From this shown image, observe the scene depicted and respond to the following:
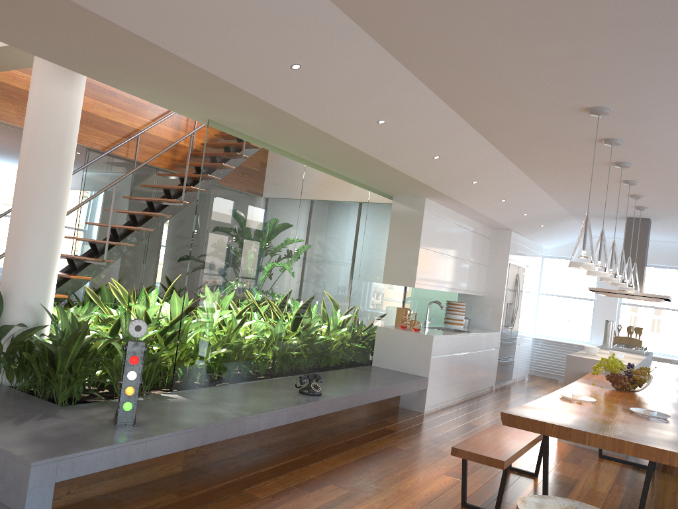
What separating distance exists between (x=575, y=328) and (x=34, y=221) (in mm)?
9063

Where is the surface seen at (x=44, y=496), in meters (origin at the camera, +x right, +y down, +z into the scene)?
(-1.26, 1.03, 2.50)

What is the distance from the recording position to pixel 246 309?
4.60m

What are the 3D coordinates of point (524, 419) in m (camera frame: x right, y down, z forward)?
(0.95, 0.85, 3.01)

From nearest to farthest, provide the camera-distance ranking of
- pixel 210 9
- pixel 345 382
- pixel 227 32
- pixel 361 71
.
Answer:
1. pixel 210 9
2. pixel 227 32
3. pixel 361 71
4. pixel 345 382

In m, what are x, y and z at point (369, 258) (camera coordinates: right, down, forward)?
(0.33, 0.05, 6.25)

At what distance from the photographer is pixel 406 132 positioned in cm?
426

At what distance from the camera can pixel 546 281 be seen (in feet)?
35.0

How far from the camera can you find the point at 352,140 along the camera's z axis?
424 centimetres

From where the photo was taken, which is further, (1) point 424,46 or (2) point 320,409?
(2) point 320,409

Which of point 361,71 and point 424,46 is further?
point 361,71

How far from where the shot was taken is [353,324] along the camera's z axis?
6.06m

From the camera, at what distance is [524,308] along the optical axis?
9379mm

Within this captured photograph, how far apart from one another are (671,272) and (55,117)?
9434mm

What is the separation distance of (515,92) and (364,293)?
3128 millimetres

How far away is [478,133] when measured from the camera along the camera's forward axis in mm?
4510

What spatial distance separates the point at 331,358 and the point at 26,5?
4065 millimetres

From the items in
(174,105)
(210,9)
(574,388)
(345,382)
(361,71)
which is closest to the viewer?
(210,9)

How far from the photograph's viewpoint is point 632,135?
4.07 m

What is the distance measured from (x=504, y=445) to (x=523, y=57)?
90.7 inches

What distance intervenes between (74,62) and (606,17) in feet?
8.74

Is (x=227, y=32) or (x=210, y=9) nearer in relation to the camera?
(x=210, y=9)

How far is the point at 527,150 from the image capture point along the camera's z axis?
4.85 m
